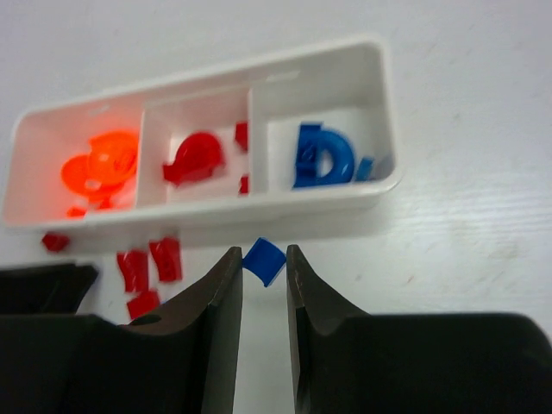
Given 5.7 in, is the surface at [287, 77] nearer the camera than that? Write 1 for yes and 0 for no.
0
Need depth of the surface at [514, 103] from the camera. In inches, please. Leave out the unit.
8.9
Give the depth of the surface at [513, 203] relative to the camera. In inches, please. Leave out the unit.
8.4
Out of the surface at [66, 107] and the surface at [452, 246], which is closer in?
surface at [452, 246]
